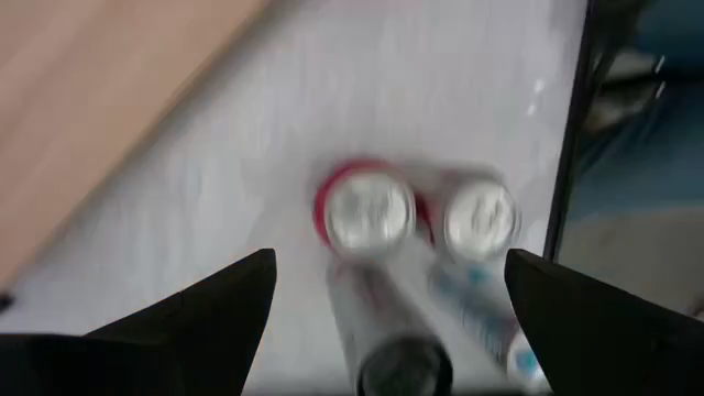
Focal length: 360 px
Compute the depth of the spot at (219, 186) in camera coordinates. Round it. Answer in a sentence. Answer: The spot at (219, 186) is at a depth of 30 cm.
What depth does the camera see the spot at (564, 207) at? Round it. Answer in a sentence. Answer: Measured from the camera, the spot at (564, 207) is 37 cm away.
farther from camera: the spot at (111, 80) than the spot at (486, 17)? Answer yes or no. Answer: No.
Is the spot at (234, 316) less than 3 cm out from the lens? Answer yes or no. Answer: No.
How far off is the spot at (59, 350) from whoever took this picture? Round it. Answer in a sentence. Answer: The spot at (59, 350) has a depth from the camera of 4 cm.
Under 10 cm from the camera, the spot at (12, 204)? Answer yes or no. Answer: No.
